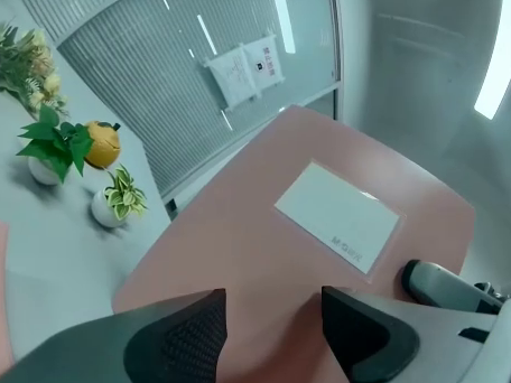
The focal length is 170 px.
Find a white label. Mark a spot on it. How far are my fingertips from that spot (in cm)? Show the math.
Where the fingertips would meet: at (286, 284), depth ≈ 11.0 cm
White label: at (337, 214), depth ≈ 9.2 cm
Ahead = object depth − fingertip depth = 9.2 − 11.0 = -1.8 cm
Right of the fingertips ≈ 2.7 cm
Down from the fingertips ≈ -4.9 cm
Total distance = √(ahead² + right² + down²) = √((-1.8)² + 2.7² + (-4.9)²) = 5.9 cm
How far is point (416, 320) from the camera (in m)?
0.034
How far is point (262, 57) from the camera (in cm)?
86.5
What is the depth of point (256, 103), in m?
1.087
